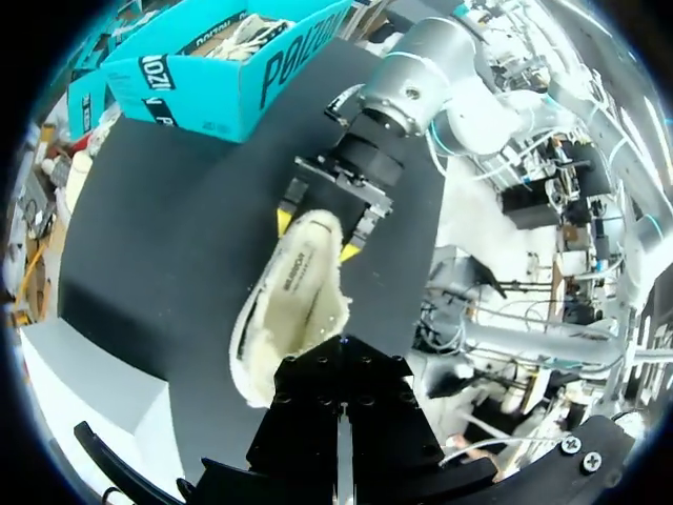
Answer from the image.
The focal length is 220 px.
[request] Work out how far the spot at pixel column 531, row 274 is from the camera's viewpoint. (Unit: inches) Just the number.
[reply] 83.9
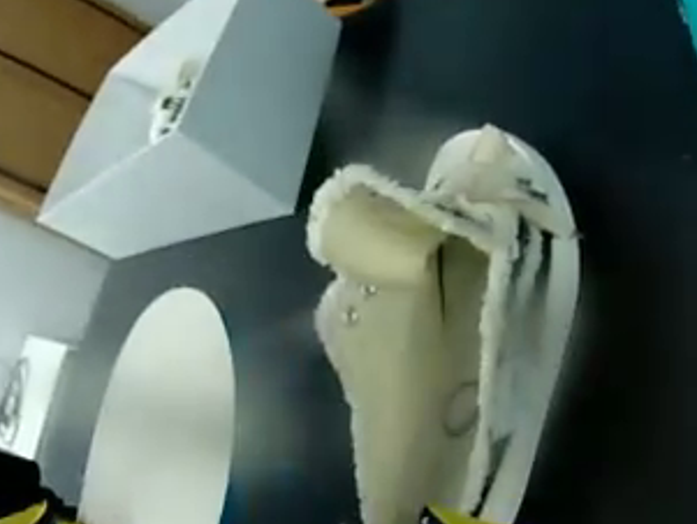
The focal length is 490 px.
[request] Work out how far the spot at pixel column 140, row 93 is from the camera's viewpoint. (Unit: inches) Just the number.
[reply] 27.6
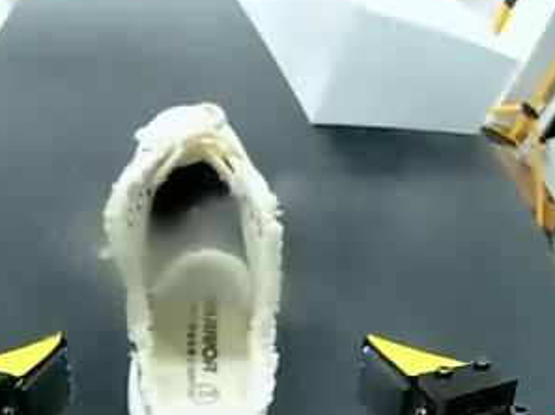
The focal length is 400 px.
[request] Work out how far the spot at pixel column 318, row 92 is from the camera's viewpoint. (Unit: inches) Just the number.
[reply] 16.0
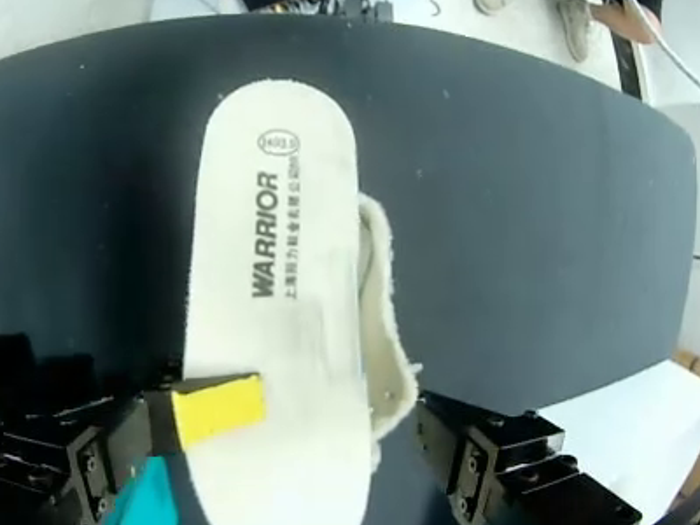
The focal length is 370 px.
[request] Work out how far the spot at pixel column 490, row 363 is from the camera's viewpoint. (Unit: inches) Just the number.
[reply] 13.5
